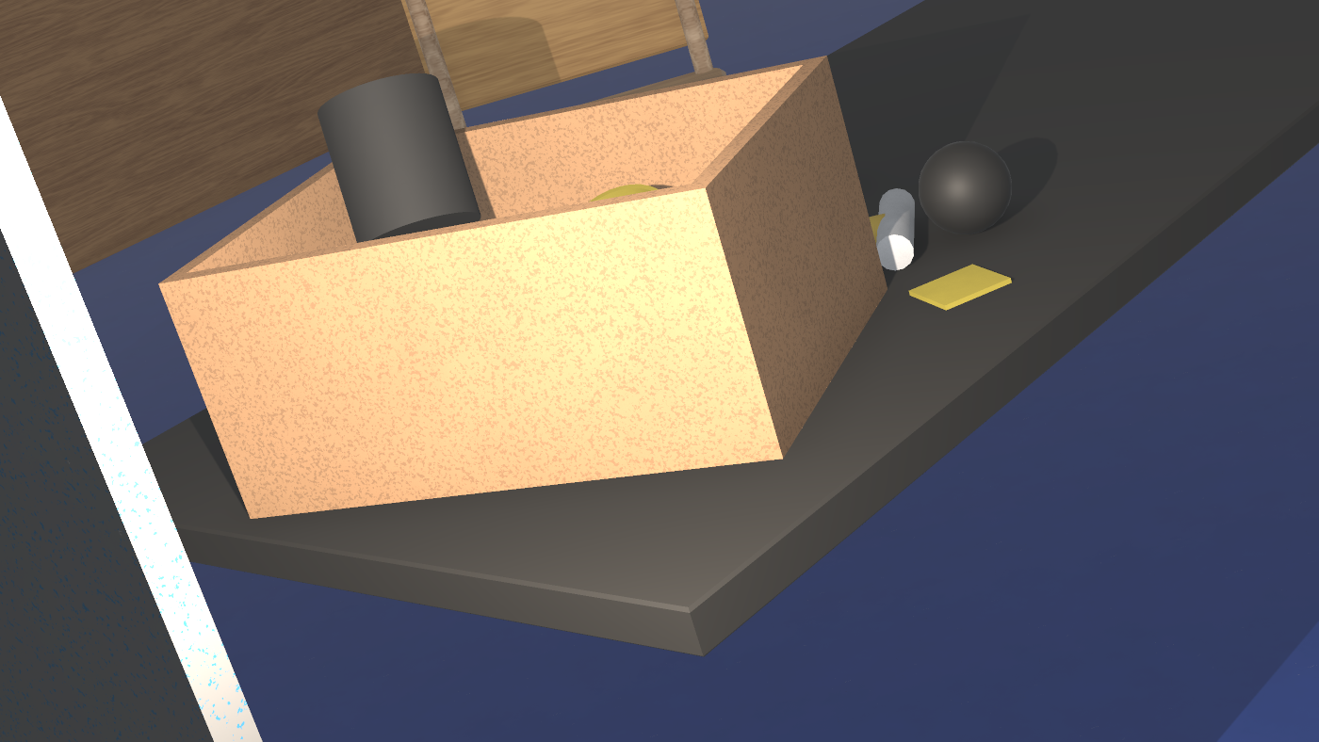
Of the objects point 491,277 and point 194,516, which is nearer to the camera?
point 491,277

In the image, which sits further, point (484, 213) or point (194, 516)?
point (484, 213)

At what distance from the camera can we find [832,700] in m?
2.153

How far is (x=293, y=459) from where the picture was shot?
1307 millimetres

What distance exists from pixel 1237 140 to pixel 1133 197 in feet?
0.366

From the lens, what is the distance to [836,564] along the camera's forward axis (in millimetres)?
2443

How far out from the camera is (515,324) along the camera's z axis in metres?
1.207

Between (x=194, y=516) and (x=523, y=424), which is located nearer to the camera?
(x=523, y=424)

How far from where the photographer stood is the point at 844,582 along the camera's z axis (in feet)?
7.854

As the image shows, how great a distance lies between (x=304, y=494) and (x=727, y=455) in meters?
0.298

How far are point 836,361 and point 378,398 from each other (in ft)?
0.951

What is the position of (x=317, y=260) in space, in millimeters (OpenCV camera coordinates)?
(-208, -68, 1235)

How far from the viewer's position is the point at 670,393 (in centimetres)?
119.1

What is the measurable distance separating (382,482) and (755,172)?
0.314 meters

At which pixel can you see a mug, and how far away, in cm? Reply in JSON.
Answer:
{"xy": [398, 157], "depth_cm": 133.8}

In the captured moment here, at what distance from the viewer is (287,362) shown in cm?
127.6

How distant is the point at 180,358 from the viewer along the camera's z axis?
4.118m

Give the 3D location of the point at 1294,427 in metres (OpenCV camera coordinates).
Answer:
(0.763, 0.067, 2.437)
